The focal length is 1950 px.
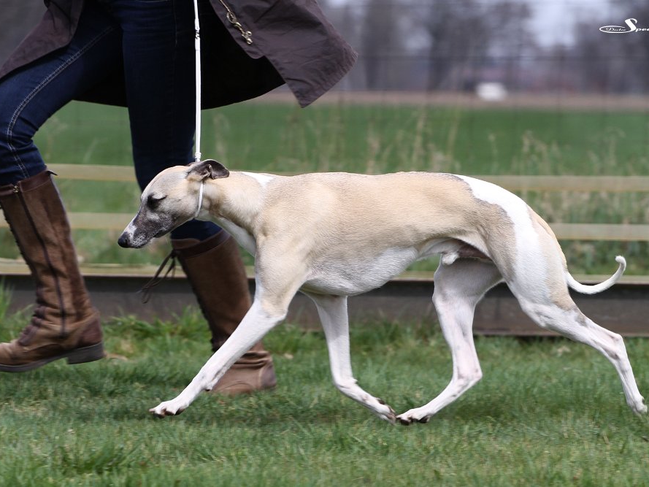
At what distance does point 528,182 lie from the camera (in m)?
11.7

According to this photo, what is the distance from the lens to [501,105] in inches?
1302

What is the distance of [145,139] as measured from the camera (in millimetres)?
7795

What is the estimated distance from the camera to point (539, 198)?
13.5 m

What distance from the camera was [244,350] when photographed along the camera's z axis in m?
7.07

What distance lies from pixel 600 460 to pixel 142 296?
16.2ft

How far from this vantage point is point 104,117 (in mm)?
24259

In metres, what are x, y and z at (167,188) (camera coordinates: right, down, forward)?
(-0.56, -0.20, 6.98)

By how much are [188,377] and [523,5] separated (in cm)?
856

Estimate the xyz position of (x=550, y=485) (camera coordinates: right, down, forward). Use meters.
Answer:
(0.70, 0.75, 6.03)

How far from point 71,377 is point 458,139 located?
13784 millimetres

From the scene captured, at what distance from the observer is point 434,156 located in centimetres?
1410

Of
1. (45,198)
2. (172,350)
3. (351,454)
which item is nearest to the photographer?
(351,454)

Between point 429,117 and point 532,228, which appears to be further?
point 429,117

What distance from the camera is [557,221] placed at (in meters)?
13.2

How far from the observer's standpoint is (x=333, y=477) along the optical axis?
6.13m

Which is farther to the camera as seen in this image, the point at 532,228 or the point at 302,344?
the point at 302,344

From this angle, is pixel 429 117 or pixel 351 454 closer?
pixel 351 454

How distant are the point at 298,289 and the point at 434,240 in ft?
1.75

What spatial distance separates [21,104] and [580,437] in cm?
246

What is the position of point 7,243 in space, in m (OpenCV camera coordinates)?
(-2.08, 0.00, 12.78)

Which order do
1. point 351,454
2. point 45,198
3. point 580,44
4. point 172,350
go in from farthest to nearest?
1. point 580,44
2. point 172,350
3. point 45,198
4. point 351,454

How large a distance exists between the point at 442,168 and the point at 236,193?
23.7 feet
